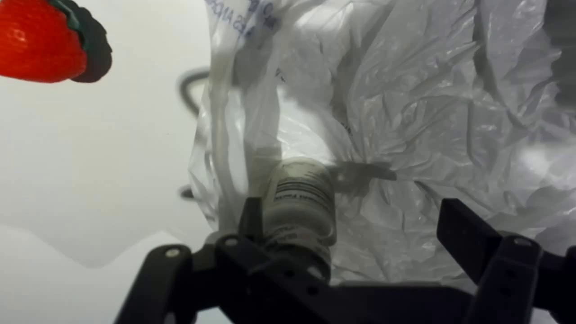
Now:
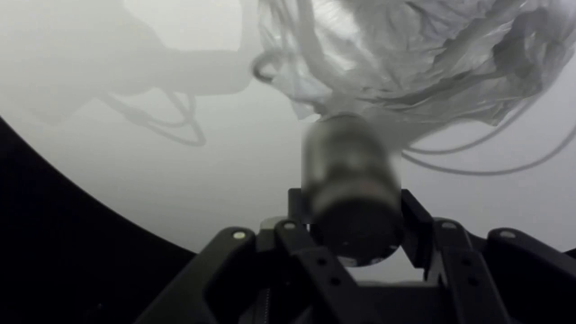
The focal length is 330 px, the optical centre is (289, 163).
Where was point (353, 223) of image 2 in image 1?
moved
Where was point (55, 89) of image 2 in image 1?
out of view
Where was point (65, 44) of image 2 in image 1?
out of view
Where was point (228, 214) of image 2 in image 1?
out of view
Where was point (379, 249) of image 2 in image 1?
moved
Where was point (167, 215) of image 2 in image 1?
out of view
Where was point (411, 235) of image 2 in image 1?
on the gripper
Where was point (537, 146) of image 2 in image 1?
out of view
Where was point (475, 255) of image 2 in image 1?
on the gripper
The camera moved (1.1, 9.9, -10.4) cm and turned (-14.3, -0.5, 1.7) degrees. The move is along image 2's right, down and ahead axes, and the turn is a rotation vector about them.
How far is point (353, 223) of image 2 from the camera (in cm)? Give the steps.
Match in image 1: it moved, so can't triangulate
Depth by eye ≈ 13.5 cm
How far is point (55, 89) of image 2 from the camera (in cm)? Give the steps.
Match in image 1: out of view, so can't triangulate
Depth by eye ≈ 40.4 cm
